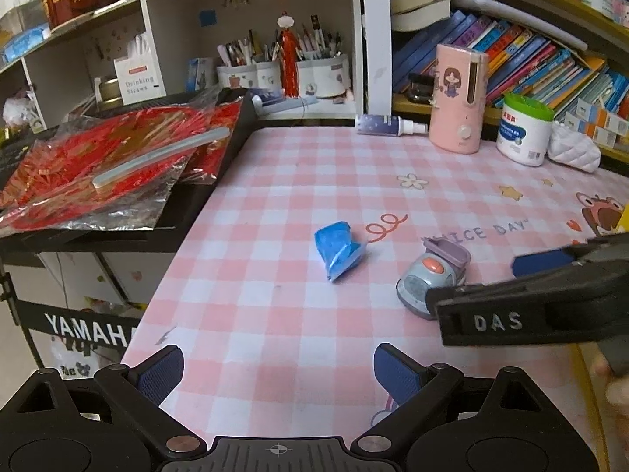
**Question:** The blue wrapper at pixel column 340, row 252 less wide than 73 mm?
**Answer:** Yes.

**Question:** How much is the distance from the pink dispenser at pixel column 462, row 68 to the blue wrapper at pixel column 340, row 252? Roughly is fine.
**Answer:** Approx. 337 mm.

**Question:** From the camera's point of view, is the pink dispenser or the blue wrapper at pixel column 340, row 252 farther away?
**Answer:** The pink dispenser.

